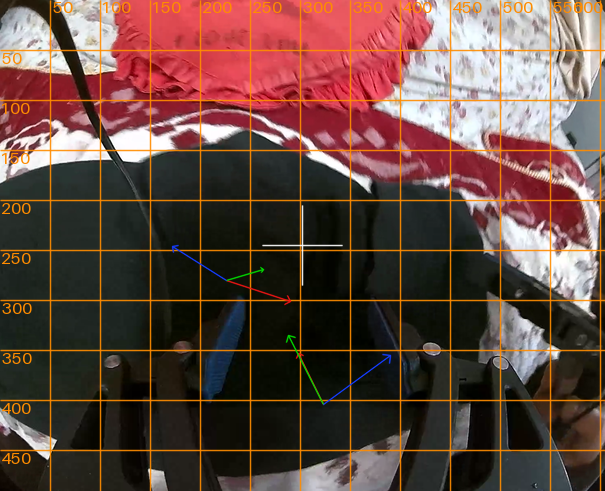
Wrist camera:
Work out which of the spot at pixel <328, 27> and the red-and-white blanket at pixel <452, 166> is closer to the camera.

The spot at pixel <328, 27>

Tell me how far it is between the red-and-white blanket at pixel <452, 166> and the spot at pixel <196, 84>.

30.1 centimeters

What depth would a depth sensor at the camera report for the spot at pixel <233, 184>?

13.3 centimeters

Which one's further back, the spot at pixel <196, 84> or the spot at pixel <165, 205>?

The spot at pixel <196, 84>

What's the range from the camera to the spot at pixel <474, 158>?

29.5 centimeters

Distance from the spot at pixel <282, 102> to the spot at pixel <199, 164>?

12.9 centimeters

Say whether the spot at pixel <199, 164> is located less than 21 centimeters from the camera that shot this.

Yes

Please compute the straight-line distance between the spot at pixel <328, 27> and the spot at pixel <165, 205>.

23.5 centimeters

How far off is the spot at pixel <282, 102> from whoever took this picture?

21.3 centimeters

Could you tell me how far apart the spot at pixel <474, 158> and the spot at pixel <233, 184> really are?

35.0 centimeters

